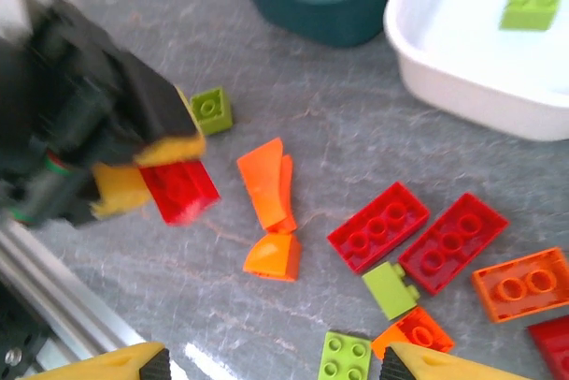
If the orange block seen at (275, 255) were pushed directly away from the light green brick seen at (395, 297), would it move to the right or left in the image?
Left
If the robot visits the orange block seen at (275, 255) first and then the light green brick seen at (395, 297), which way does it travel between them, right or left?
Right
